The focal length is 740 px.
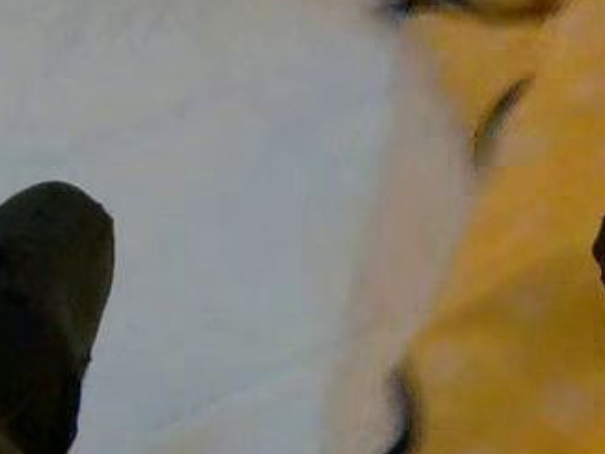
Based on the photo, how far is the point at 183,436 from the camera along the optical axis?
0.23m

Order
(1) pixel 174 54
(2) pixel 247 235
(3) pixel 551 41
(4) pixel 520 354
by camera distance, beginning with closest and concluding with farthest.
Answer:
(4) pixel 520 354 → (3) pixel 551 41 → (2) pixel 247 235 → (1) pixel 174 54

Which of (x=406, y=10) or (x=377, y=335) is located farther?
(x=406, y=10)

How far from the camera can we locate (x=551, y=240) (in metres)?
0.18

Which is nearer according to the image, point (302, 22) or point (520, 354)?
point (520, 354)

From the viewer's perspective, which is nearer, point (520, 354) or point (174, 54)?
point (520, 354)

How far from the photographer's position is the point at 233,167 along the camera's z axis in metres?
0.28

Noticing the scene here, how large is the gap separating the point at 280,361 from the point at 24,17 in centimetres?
22.7

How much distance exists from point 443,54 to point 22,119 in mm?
178

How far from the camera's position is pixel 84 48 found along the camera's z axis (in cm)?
33.7

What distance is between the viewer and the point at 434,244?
10.08 inches

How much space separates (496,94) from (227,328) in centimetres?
12.0

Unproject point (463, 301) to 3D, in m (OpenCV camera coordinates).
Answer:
(0.041, 0.019, 0.192)

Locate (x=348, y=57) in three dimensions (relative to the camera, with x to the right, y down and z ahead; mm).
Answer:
(19, -73, 314)

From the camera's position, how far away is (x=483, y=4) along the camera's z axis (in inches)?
10.56

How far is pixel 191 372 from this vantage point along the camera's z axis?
0.794 feet

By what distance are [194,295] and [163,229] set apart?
31 millimetres

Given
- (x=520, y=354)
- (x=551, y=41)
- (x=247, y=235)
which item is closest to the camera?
(x=520, y=354)

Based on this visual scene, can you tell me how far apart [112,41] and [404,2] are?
136mm

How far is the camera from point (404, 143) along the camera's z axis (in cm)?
28.2

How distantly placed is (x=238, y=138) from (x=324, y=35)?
0.221 feet

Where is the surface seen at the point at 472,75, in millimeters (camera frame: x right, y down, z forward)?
(61, -55, 265)

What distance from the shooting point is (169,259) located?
26.5 centimetres
